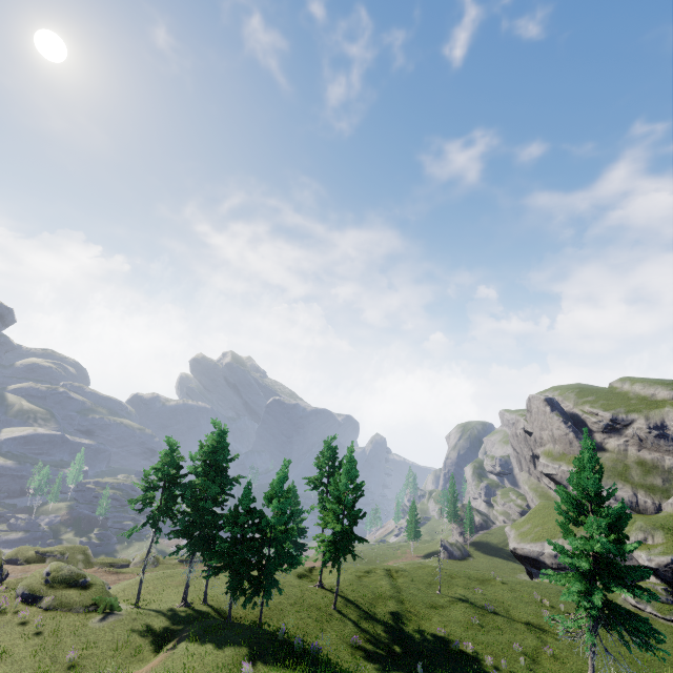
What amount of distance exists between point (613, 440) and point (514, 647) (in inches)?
1997

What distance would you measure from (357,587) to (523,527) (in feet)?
111

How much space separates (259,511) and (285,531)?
2444mm

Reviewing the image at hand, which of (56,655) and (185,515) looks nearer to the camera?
(56,655)

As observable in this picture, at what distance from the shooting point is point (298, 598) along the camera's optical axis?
95.7ft

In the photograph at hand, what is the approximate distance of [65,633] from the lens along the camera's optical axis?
21.0 meters

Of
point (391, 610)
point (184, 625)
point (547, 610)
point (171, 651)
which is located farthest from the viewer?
point (547, 610)

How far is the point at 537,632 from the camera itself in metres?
28.6

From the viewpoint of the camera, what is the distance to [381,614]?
28656 millimetres

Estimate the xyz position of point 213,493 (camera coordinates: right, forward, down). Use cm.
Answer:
(-985, 2706, 1264)

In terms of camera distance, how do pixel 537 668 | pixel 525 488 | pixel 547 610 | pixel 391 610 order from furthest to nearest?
1. pixel 525 488
2. pixel 547 610
3. pixel 391 610
4. pixel 537 668

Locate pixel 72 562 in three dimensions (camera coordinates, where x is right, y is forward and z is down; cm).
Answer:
(-3871, 4925, 3301)

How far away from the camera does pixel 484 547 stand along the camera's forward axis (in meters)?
71.4

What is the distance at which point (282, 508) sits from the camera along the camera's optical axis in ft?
78.6

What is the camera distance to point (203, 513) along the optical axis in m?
27.0

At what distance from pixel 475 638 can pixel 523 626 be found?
19.6 ft

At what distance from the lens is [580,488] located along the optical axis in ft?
70.4

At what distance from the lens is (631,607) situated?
34.9m

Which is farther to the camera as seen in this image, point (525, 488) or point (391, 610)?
point (525, 488)

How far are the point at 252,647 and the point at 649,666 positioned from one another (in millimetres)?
29672

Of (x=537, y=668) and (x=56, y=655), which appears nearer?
(x=56, y=655)

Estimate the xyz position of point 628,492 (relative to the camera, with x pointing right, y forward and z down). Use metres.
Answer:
(45.96, 53.00, 24.60)

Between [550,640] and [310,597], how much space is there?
65.5 feet
